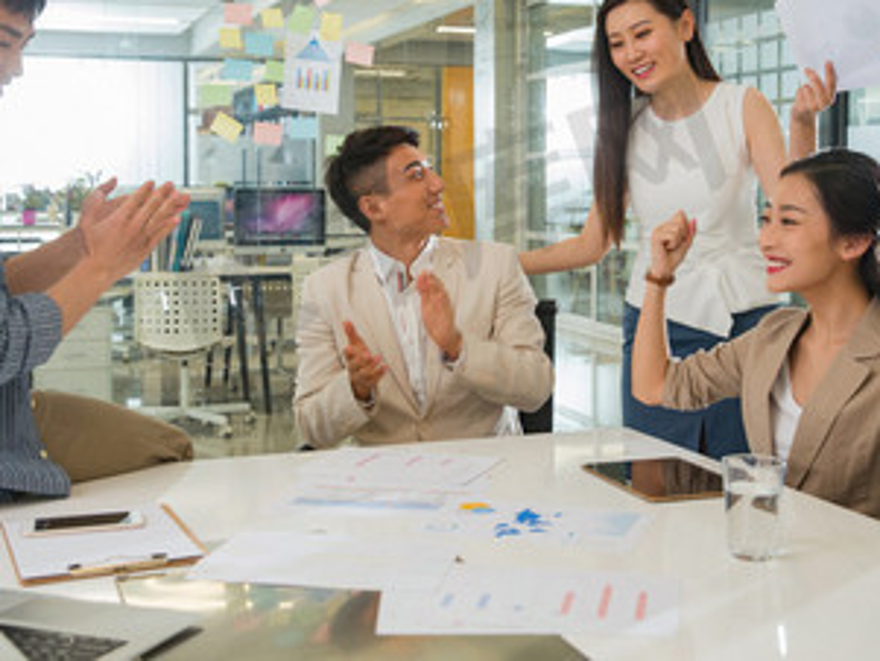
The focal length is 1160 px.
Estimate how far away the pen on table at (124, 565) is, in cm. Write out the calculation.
Opposite edges: (66, 572), (170, 559)
Actual size ≈ 12.1 cm
Size in pixels = √((170 − 66)² + (572 − 559)²) = 105 px
Distance from the camera = focal length × actual size / size in pixels = 1160 × 12.1 / 105 = 133.7 cm
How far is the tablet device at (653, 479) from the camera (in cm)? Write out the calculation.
Opposite edges: (584, 466), (723, 492)
Actual size ≈ 21.0 cm
Size in pixels = √((723 − 584)² + (492 − 466)²) = 141 px
Distance from the camera = focal length × actual size / size in pixels = 1160 × 21.0 / 141 = 172.8 cm
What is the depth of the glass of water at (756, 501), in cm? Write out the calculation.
Opposite edges: (751, 453), (751, 562)
Actual size ≈ 12.8 cm
Size in pixels = 562 − 453 = 109 px
Distance from the camera = focal length × actual size / size in pixels = 1160 × 12.8 / 109 = 136.2 cm
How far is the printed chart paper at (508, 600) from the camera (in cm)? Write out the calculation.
Opposite edges: (378, 602), (677, 600)
Actual size ≈ 31.3 cm
Size in pixels = √((677 − 378)² + (602 − 600)²) = 299 px
Distance from the camera = focal length × actual size / size in pixels = 1160 × 31.3 / 299 = 121.4 cm
